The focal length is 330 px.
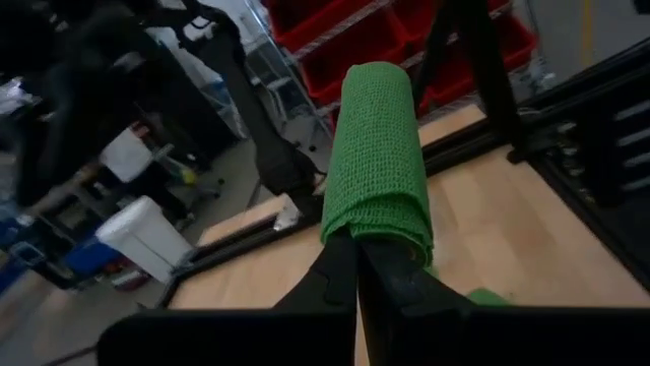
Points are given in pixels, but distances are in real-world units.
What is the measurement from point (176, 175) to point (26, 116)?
10.873 feet

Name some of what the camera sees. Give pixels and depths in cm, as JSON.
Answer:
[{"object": "bandage", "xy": [378, 153], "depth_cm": 11.3}]

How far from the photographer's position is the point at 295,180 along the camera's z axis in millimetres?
562

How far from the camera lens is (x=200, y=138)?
4.488 metres

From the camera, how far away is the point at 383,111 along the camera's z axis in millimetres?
128

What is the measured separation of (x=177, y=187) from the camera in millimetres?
3569

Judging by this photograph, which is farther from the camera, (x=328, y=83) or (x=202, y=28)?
(x=328, y=83)

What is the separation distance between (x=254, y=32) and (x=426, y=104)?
10.916ft

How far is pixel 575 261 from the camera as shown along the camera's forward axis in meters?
0.324

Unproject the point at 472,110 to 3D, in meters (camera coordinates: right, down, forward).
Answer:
(0.284, -0.147, 0.639)

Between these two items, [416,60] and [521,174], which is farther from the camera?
[416,60]

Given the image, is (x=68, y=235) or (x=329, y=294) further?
(x=68, y=235)

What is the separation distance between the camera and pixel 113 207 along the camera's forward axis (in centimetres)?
306.3

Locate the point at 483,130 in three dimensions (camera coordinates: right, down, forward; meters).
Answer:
(0.263, -0.093, 0.549)

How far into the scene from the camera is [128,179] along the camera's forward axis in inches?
117.73

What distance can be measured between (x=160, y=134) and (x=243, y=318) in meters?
3.740

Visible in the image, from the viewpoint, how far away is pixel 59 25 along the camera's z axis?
0.813ft

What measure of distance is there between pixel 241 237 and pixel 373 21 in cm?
142.5
